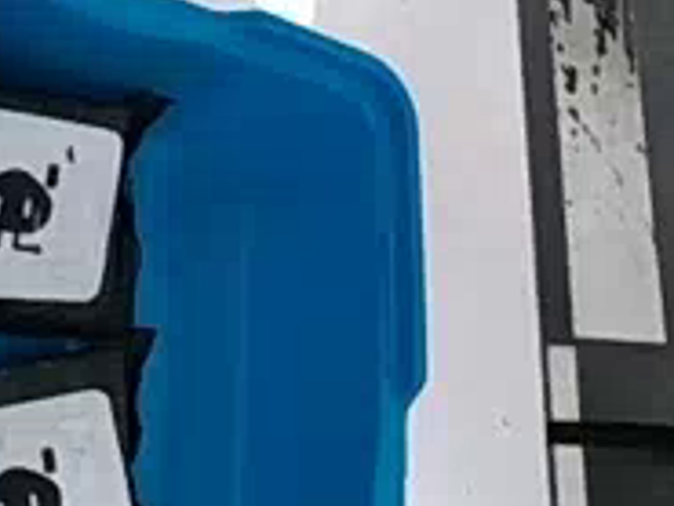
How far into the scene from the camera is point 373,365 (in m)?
0.28

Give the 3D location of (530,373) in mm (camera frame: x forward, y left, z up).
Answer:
(444, -103, -65)

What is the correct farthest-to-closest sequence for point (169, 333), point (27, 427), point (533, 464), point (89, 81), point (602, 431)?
point (602, 431) > point (533, 464) > point (169, 333) > point (89, 81) > point (27, 427)

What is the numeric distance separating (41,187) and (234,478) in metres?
0.14

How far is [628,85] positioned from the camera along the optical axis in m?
2.16

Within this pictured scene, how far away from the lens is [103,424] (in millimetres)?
240

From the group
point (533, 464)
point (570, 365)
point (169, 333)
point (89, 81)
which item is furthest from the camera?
point (570, 365)

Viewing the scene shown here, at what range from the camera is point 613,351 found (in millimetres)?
1912

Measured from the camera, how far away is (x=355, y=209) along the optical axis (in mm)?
292

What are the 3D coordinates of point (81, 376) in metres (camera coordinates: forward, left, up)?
(0.241, 0.079, -0.039)

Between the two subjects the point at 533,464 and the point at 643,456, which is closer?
the point at 533,464

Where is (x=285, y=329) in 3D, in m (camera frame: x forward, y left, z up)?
(0.303, 0.020, -0.029)

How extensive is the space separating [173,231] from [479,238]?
0.623 ft

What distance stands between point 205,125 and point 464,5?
0.22 metres

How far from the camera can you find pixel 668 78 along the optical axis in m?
2.32

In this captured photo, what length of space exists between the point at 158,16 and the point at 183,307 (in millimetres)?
113

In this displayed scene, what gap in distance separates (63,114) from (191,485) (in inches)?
5.66

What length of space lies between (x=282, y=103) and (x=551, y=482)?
61.13 inches

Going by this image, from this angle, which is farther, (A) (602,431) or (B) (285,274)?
(A) (602,431)

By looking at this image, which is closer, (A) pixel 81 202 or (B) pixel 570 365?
(A) pixel 81 202

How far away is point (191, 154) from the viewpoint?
1.010 feet

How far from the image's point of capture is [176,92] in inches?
10.82

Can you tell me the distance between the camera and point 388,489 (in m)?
0.27
